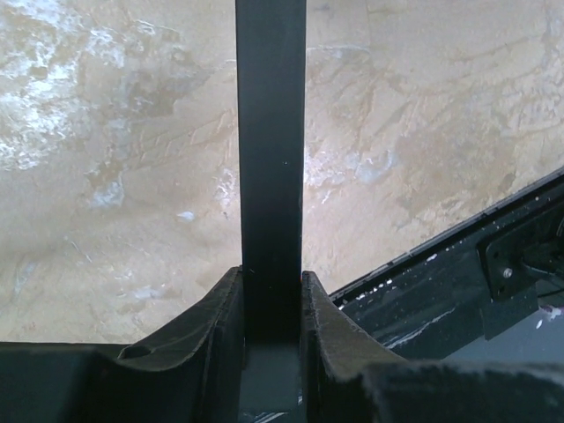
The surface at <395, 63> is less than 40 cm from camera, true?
Yes

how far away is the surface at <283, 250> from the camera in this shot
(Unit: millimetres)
134 mm, roughly.

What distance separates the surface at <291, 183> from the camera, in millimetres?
The camera is 124 mm from the surface at <291, 183>.

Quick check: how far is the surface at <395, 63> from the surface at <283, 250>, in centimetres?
I'd say 18.1 cm.

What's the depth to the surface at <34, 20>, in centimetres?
That's 19.5 cm.

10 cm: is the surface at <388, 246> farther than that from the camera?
Yes

